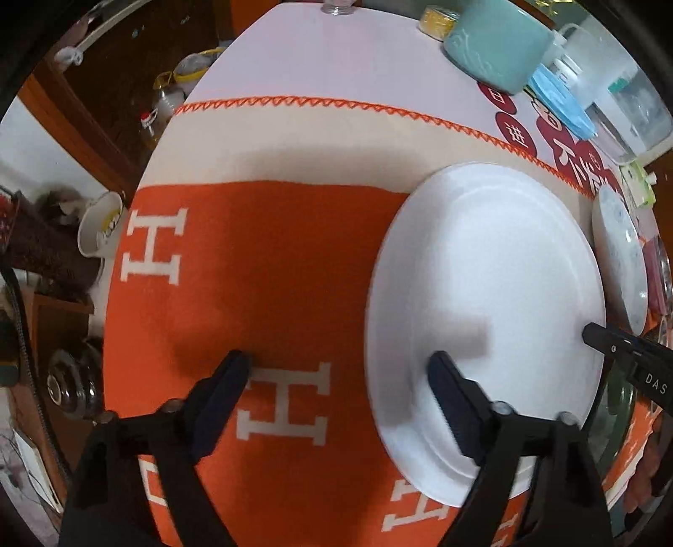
(1) Taking 20 centimetres as the threshold, is pixel (390, 335) beyond it from the camera? Return a boolean.
Solution: False
(2) I want to know how far pixel (482, 285) is from the camera.
Solution: The camera is 12.2 centimetres from pixel (482, 285).
(3) Find an orange blanket. Give the pixel, then the depth in cm. Answer not visible if you can't see it.
Solution: (261, 269), 11.2 centimetres
